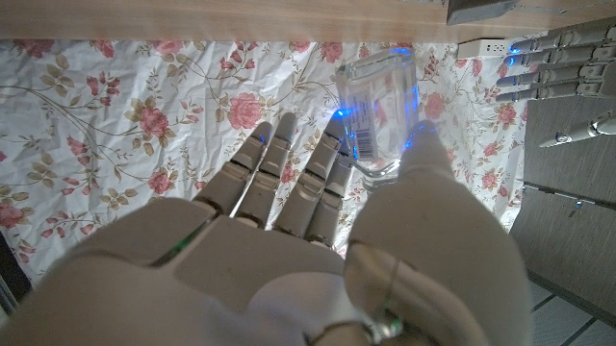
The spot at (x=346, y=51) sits 57.3 centimetres from the camera.
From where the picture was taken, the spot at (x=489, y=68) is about 78.0 centimetres away.
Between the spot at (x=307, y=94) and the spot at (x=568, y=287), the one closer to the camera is the spot at (x=307, y=94).
